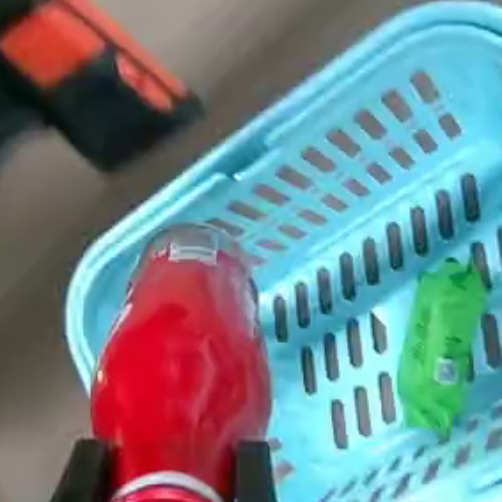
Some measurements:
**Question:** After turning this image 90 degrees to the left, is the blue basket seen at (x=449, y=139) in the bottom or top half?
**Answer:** Top.

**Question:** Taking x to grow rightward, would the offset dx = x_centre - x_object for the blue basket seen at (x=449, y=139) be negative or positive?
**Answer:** Negative.

